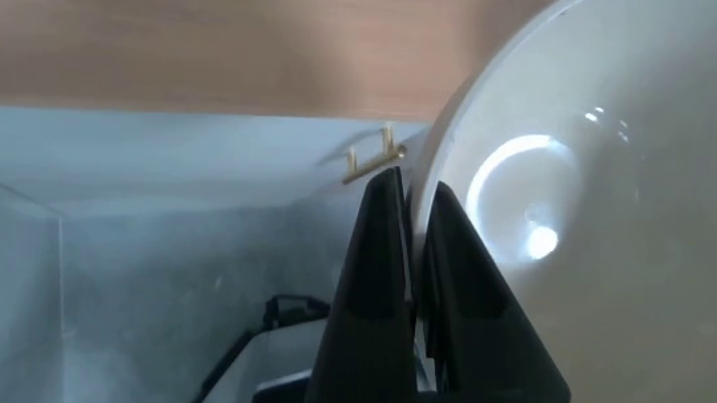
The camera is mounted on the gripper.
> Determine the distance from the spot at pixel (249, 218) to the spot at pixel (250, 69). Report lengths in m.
0.785 m
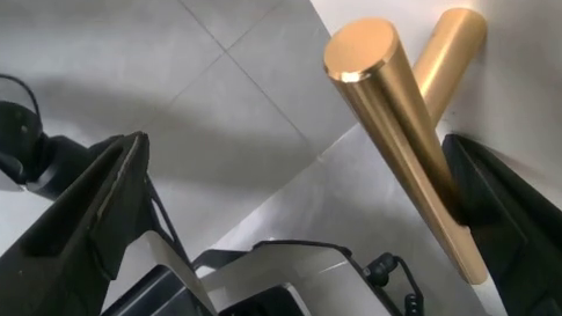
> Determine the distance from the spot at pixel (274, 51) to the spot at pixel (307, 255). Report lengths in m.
0.377 m
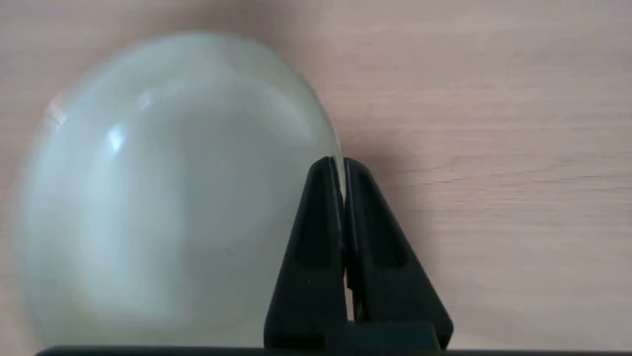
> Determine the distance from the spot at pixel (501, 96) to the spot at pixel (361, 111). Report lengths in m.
0.070 m
